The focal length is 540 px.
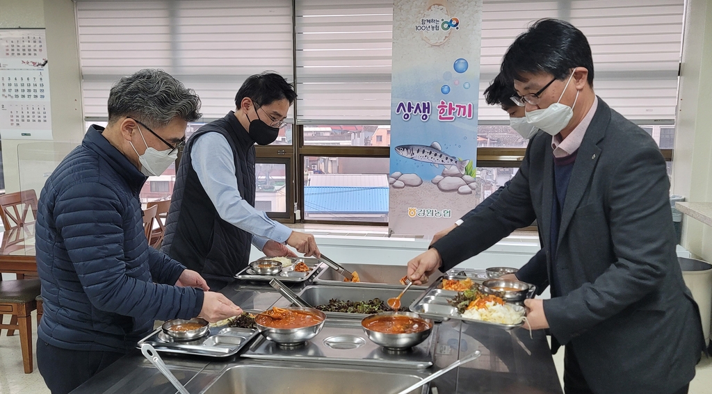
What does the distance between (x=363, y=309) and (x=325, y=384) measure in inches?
22.5

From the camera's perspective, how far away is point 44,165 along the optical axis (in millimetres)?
4320

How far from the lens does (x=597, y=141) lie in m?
1.37

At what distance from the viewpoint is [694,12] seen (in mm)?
3850

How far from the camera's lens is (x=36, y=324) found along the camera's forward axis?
410cm

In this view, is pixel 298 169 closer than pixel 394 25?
No

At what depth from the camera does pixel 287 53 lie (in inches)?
176

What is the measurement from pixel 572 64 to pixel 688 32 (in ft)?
11.0

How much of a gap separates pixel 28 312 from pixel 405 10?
10.7ft

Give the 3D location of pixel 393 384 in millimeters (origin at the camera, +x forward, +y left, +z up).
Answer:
(1412, -100, -494)

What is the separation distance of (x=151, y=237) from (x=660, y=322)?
12.7 ft

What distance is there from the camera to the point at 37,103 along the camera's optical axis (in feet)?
15.2

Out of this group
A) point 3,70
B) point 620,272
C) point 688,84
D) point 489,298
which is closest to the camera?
point 620,272

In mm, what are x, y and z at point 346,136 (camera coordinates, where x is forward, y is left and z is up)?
(4602, 80, 518)

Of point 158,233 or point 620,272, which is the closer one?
point 620,272

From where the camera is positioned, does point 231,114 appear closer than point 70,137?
Yes

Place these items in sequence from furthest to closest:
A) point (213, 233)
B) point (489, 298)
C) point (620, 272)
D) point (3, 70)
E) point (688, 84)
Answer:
point (3, 70) → point (688, 84) → point (213, 233) → point (489, 298) → point (620, 272)

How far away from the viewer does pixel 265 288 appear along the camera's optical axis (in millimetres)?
2238

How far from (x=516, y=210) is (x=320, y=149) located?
9.50ft

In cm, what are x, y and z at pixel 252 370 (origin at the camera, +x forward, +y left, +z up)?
(146, 28, -47)

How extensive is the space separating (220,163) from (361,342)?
37.0 inches

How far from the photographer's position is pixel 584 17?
13.4 feet

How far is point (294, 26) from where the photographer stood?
4.41 metres
